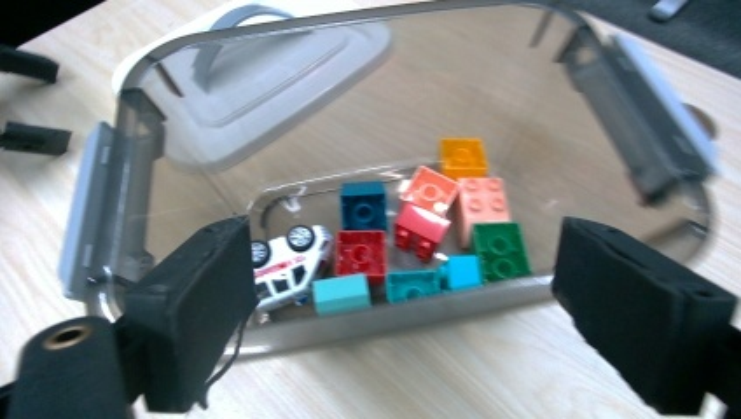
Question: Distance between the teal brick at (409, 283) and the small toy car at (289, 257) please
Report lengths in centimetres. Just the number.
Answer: 7.6

